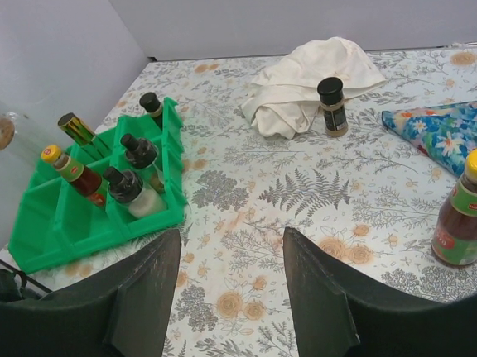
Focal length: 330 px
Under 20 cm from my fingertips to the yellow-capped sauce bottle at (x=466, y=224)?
No

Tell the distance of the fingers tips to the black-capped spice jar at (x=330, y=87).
About 45.0 cm

